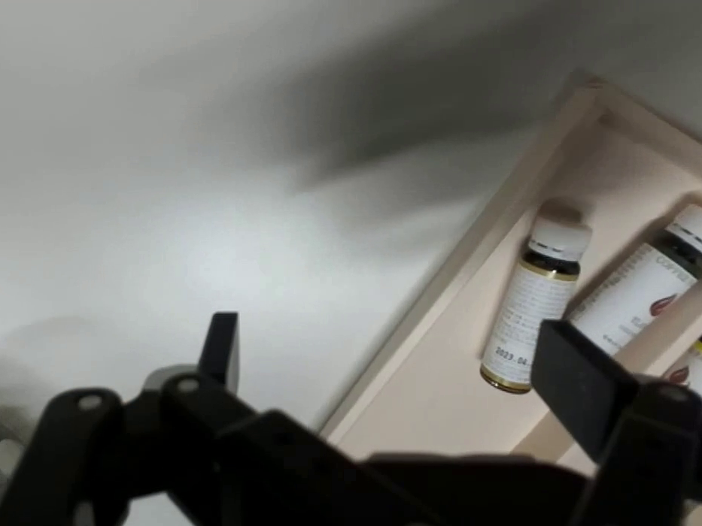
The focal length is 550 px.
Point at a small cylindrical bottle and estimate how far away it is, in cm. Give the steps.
Position in the image: (545, 271)
Opposite edges: (500, 388), (567, 223)
Size in the image = √((567 − 500)² + (388 − 223)²) = 178 px
True size ≈ 7.9 cm
Distance = focal length × true size ÷ size in the image = 550 × 7.9 ÷ 178 = 24.4 cm
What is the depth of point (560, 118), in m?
0.228
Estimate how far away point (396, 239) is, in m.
0.255
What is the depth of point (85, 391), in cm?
10.9
